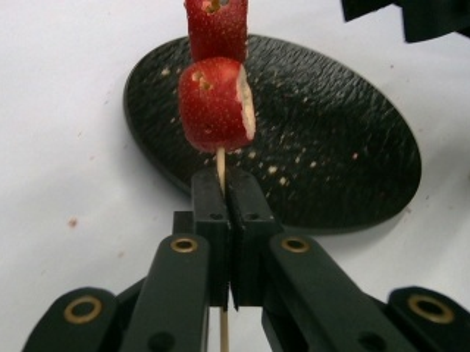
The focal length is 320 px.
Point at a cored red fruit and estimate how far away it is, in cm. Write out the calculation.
Position in the image: (216, 113)
Opposite edges: (209, 60), (221, 147)
Span in the image = √((221 − 209)² + (147 − 60)²) = 88 px
Real span ≈ 2.3 cm
Distance from the camera = focal length × real span ÷ span in the image = 320 × 2.3 ÷ 88 = 8.4 cm
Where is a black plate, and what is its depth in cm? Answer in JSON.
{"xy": [331, 156], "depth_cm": 22.0}
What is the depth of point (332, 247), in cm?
18.4
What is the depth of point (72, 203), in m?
0.18
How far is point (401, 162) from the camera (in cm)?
21.1
